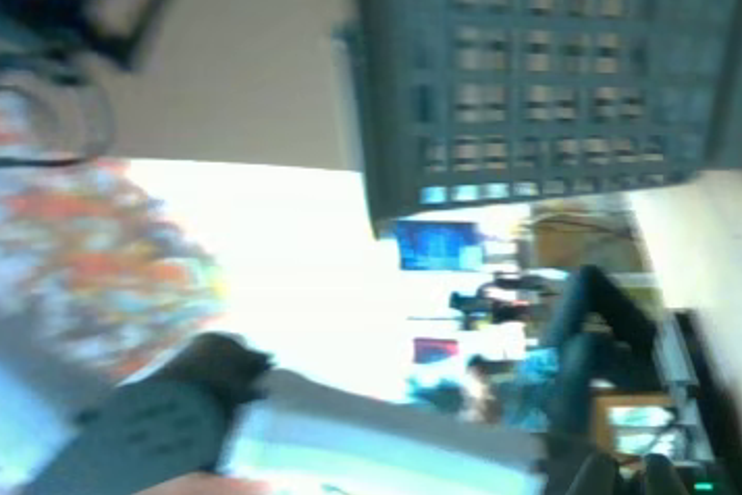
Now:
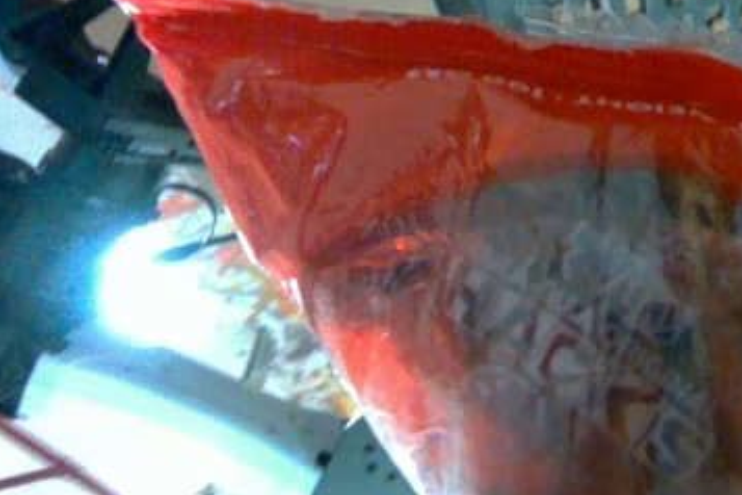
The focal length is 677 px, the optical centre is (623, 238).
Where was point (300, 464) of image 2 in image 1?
[59, 424]
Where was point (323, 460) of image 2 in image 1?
[85, 418]
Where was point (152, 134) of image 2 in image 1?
[11, 38]
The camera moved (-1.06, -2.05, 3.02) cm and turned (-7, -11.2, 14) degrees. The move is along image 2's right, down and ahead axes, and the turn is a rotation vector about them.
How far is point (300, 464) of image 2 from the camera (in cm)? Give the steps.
Same point in image 1: (59, 424)
Lens distortion: too large to triangulate
Estimated depth ≈ 42.8 cm
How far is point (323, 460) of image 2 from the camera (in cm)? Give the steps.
Same point in image 1: (85, 418)
Lens distortion: too large to triangulate
Estimated depth ≈ 43.4 cm
